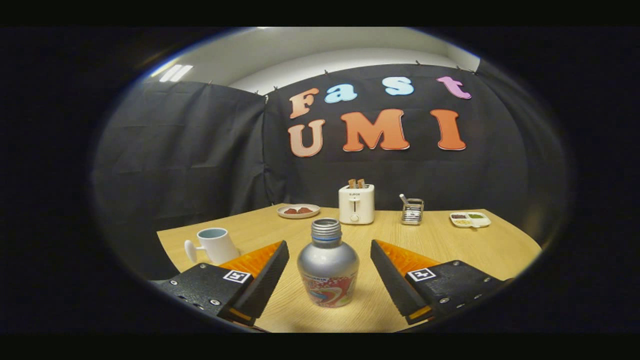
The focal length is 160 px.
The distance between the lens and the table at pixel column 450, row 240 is 13.7 in.
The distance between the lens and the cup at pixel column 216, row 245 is 11.3 in.
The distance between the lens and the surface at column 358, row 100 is 32.1 in.
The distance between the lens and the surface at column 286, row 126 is 42.4 in.
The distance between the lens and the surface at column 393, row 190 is 32.5 in.
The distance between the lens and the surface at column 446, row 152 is 25.9 in.
